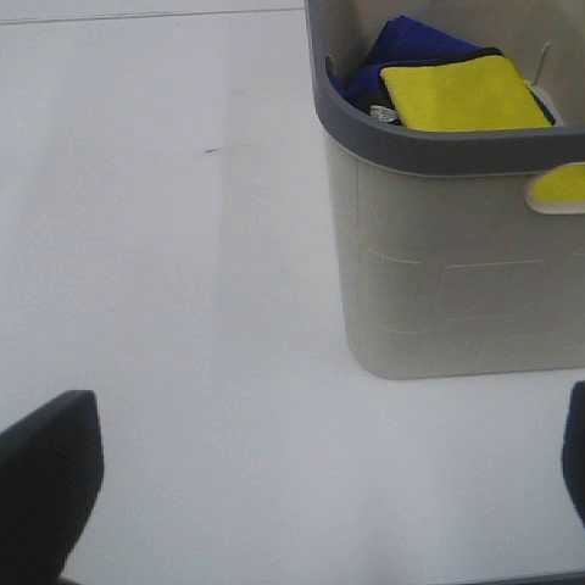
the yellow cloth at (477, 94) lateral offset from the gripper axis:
right by 0.124 meters
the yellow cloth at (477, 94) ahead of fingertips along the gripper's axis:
0.393 meters
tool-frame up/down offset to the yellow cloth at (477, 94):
up by 0.031 meters
